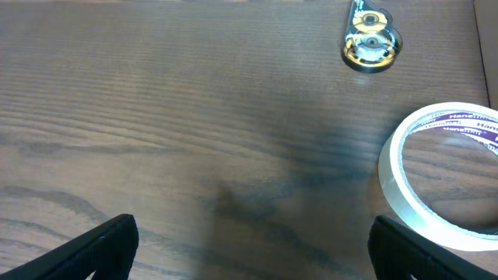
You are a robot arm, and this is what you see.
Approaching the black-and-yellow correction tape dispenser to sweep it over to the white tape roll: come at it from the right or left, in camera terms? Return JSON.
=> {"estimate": "left"}
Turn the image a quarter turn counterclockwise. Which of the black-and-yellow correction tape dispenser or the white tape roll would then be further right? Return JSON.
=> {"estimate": "the white tape roll"}
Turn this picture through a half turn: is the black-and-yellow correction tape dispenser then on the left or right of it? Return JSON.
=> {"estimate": "left"}
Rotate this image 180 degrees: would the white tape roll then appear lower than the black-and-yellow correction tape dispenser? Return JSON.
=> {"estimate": "no"}
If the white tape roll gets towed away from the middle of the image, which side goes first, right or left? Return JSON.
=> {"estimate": "right"}
